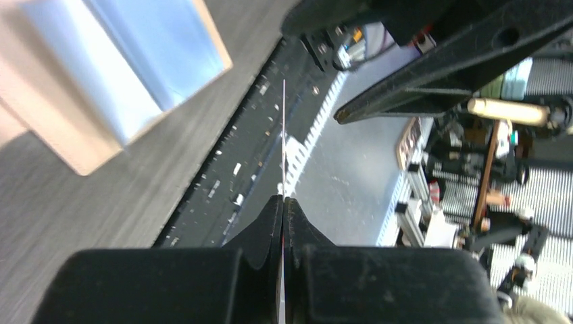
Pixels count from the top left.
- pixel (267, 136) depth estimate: 33.4cm
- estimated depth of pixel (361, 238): 56.1cm
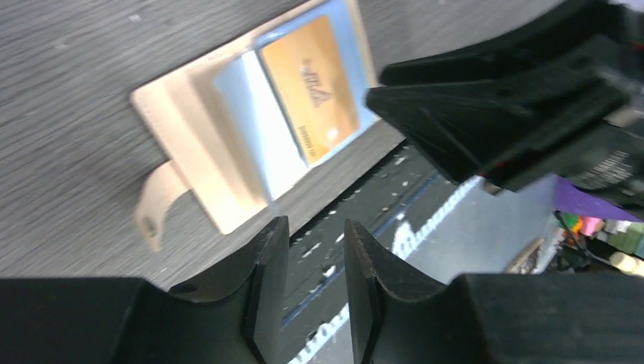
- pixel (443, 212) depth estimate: 40.6cm
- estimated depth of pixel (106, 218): 18.0cm
